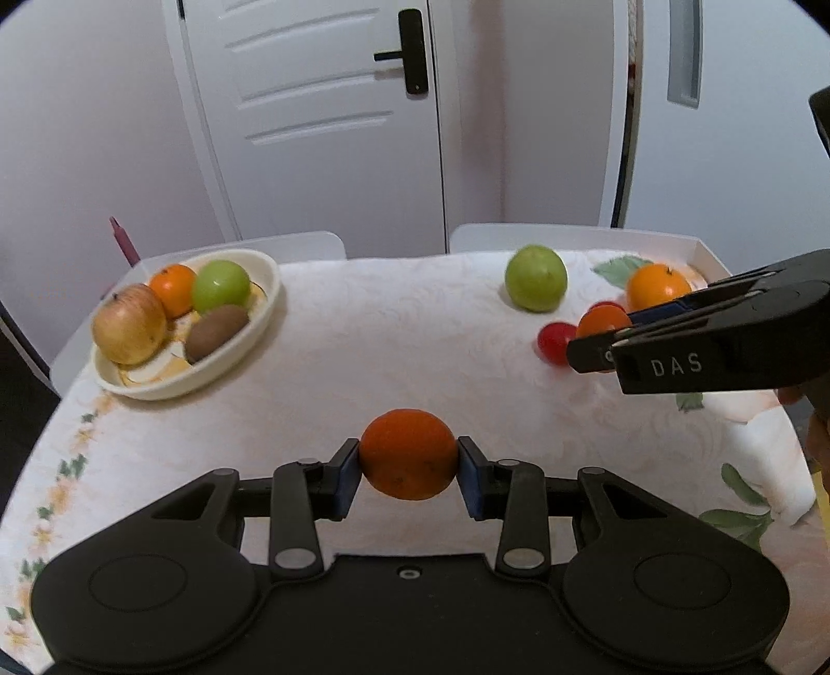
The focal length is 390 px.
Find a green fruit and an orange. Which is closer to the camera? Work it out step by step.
Green fruit: pixel (534, 275), depth ~ 27.9 cm
Orange: pixel (407, 453), depth ~ 13.1 cm
Comparison: 13.1 < 27.9
Answer: orange
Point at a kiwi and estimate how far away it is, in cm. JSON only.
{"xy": [223, 322], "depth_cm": 26.2}
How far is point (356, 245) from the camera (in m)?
1.321
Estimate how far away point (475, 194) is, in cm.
115.3
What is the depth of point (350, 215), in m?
1.235
